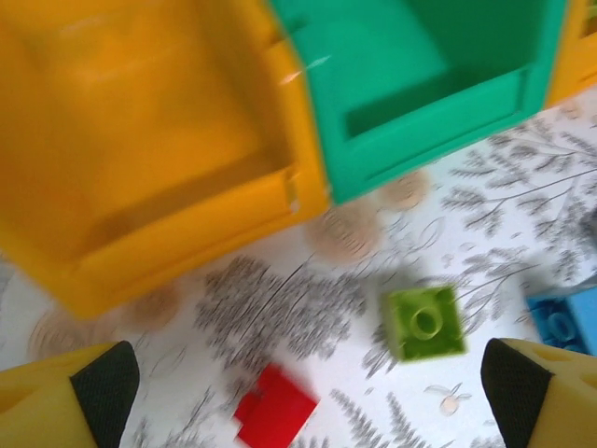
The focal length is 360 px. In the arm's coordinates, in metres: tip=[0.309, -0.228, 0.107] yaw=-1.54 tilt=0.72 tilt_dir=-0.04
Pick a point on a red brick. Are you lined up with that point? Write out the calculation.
Red brick: at (275, 411)
Going straight down, the gripper lands at: (296, 340)
Error right in the picture ≈ -0.010 m
Error up in the picture ≈ -0.027 m
Picture right, in the arm's axes = (cos(yaw), sin(yaw)) = (cos(-1.54), sin(-1.54)) = (0.031, -1.000)
Picture up, in the arm's axes = (-sin(yaw), cos(yaw)) = (1.000, 0.031)
Move = error right * picture right + error up * picture up = -0.010 * (0.031, -1.000) + (-0.027) * (1.000, 0.031) = (-0.027, 0.009) m
Goal = tip + move = (0.309, -0.228) + (-0.027, 0.009) = (0.282, -0.219) m
Length of the move = sqrt((-0.027)^2 + 0.009^2) = 0.028 m
Lined up (within 0.02 m)? 0.028 >= 0.02, so no
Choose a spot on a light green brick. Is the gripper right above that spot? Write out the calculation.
Light green brick: at (426, 322)
Going straight down, the gripper lands at: (296, 340)
Error right in the picture ≈ 0.059 m
Error up in the picture ≈ 0.008 m
Picture right, in the arm's axes = (cos(yaw), sin(yaw)) = (cos(-1.54), sin(-1.54)) = (0.031, -1.000)
Picture up, in the arm's axes = (-sin(yaw), cos(yaw)) = (1.000, 0.031)
Move = error right * picture right + error up * picture up = 0.059 * (0.031, -1.000) + 0.008 * (1.000, 0.031) = (0.010, -0.059) m
Goal = tip + move = (0.309, -0.228) + (0.010, -0.059) = (0.319, -0.287) m
Length of the move = sqrt(0.010^2 + (-0.059)^2) = 0.060 m
Lined up (within 0.02 m)? 0.060 >= 0.02, so no
